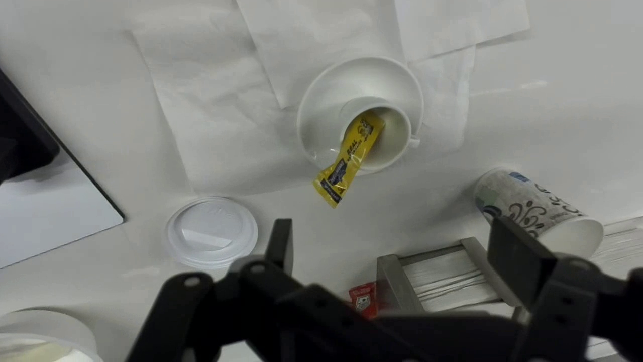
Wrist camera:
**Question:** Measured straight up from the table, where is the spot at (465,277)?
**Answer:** 5.2cm

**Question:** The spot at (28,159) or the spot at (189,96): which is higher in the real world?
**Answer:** the spot at (28,159)

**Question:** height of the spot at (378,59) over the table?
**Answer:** 1.7cm

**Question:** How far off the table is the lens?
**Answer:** 31.3cm

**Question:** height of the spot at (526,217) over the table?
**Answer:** 8.3cm

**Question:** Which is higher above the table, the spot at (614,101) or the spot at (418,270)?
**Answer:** the spot at (418,270)

